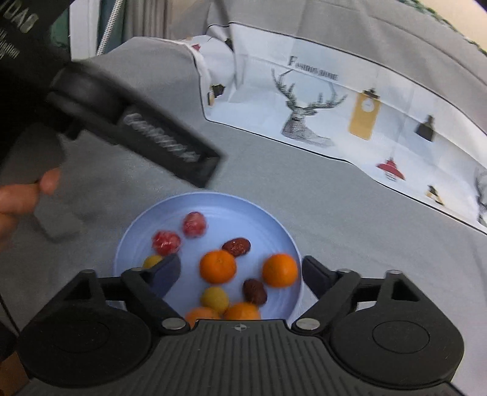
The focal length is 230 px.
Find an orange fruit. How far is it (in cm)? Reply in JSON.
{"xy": [217, 264], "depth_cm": 21.9}
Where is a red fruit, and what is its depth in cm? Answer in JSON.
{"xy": [166, 242], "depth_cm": 22.9}
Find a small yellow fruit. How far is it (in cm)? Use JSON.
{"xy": [215, 298], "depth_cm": 19.2}
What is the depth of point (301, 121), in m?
0.496
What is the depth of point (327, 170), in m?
0.408
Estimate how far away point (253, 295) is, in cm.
20.9
